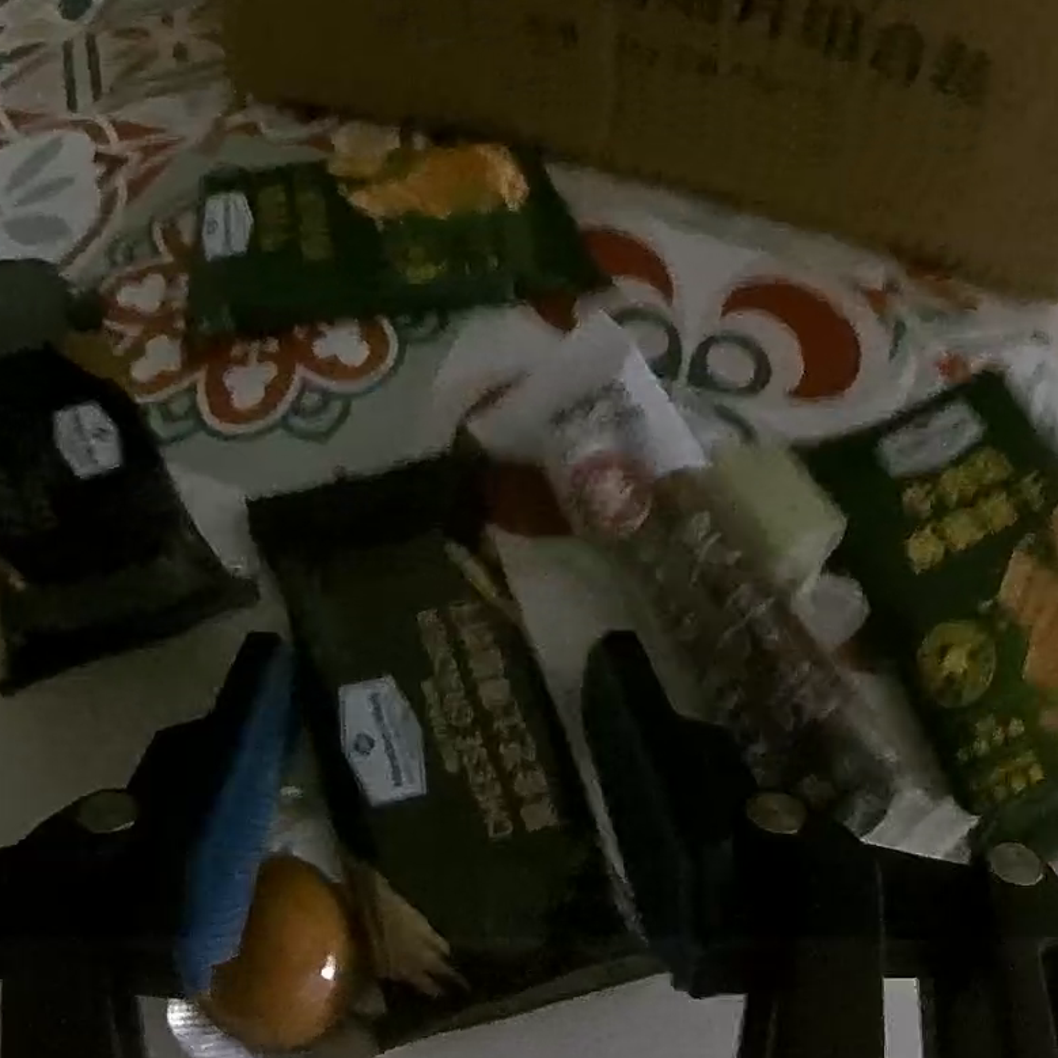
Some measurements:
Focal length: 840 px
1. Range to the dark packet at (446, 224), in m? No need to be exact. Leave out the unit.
0.17
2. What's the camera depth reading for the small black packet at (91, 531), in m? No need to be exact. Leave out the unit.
0.13
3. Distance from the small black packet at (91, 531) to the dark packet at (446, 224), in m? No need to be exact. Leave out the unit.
0.09
